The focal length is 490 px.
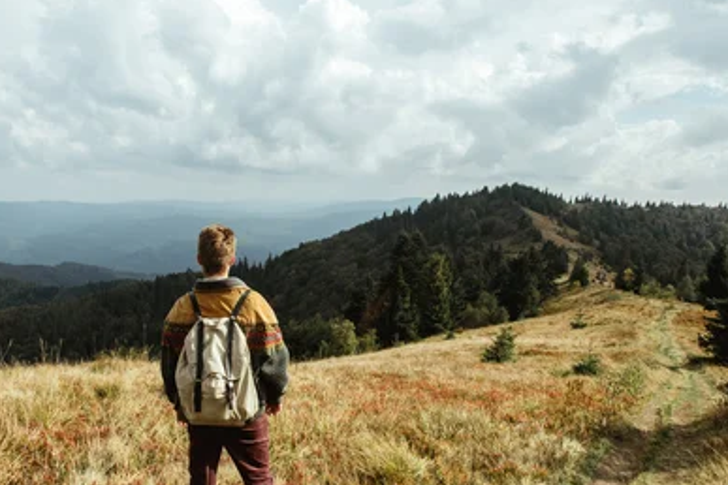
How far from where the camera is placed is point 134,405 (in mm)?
8223

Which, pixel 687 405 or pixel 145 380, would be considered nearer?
pixel 145 380

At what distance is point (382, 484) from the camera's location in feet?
21.1

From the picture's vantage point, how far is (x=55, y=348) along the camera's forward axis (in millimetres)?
9877

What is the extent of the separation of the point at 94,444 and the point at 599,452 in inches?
327

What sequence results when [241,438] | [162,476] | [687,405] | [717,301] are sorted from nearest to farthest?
[241,438]
[162,476]
[687,405]
[717,301]

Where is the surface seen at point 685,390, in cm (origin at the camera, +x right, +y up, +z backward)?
(1128, -529, -1810)

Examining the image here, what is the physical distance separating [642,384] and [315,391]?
12.5 m

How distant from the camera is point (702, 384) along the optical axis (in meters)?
19.8

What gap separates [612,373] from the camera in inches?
788

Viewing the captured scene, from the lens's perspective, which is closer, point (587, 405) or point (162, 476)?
point (162, 476)

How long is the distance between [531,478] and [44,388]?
27.3ft

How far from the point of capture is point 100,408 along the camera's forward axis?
7953 mm

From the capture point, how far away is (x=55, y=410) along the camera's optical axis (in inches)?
288

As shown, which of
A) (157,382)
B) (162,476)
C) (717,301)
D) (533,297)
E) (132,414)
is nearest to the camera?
(162,476)

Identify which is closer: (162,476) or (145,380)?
(162,476)

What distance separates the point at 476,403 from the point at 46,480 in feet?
29.3

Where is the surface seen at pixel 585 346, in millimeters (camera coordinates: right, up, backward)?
(13032, -6298, -29984)

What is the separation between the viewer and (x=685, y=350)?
105ft

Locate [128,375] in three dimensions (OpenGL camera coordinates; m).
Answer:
(-5.26, -2.98, -10.46)

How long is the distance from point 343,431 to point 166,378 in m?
4.66

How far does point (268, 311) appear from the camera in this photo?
4522 mm

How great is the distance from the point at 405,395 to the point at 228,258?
8963 millimetres
